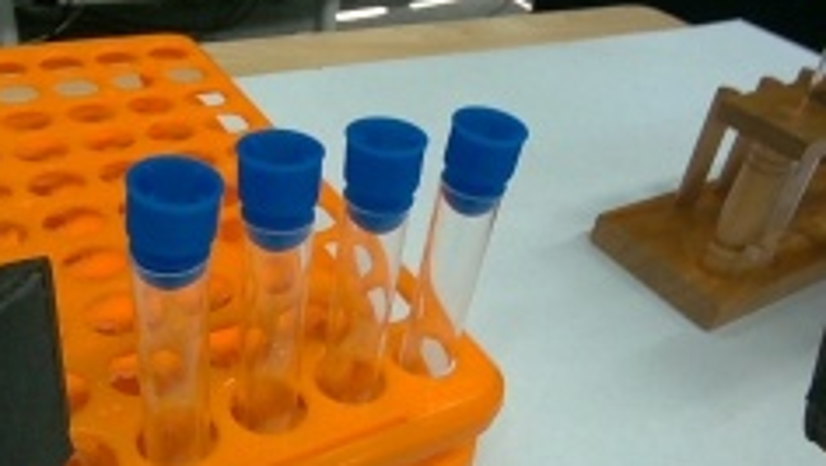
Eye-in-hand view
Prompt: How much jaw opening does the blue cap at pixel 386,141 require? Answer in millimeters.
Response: approx. 15 millimeters

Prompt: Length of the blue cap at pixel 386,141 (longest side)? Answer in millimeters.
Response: approx. 23 millimeters

